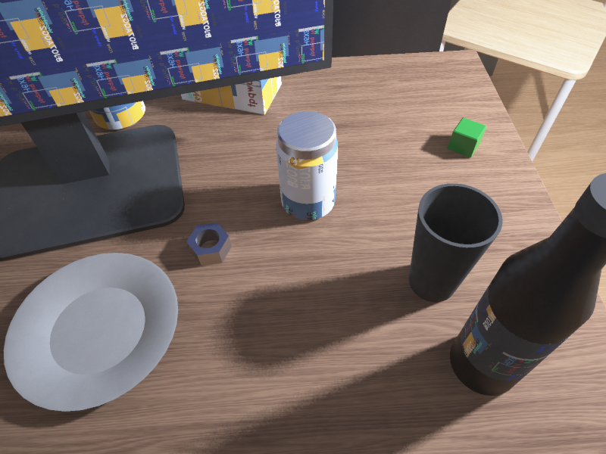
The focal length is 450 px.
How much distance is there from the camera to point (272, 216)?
1.683ft

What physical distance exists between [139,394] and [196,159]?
0.957ft

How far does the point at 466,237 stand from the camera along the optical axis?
41.8cm

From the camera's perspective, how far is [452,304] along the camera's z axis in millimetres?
442

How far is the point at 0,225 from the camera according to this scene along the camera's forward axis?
502mm

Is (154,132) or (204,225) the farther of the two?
(154,132)

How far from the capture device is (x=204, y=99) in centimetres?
63.0

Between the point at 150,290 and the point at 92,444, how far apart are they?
140 mm

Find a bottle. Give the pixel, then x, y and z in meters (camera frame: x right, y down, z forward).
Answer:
(535, 300), at (0.142, 0.045, 0.275)

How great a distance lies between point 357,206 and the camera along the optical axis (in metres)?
0.518

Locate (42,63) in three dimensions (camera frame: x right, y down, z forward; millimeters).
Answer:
(-237, -150, 411)

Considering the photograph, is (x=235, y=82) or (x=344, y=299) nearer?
(x=344, y=299)

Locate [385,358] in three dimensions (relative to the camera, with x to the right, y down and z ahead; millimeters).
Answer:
(76, 120, 412)

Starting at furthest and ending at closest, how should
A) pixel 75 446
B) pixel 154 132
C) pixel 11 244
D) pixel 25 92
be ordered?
pixel 154 132 > pixel 11 244 > pixel 25 92 > pixel 75 446

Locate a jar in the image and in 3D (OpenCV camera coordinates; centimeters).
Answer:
(307, 164), at (0.4, -6.0, 43.3)

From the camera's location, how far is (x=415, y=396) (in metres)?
0.391

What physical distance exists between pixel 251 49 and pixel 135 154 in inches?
8.38

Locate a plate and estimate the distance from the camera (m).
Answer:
(90,331), 0.430 m

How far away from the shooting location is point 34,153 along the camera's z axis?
57.1 cm

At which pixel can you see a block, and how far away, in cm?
(466, 137), 54.1 cm

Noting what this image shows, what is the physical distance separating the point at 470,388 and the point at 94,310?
0.359 meters
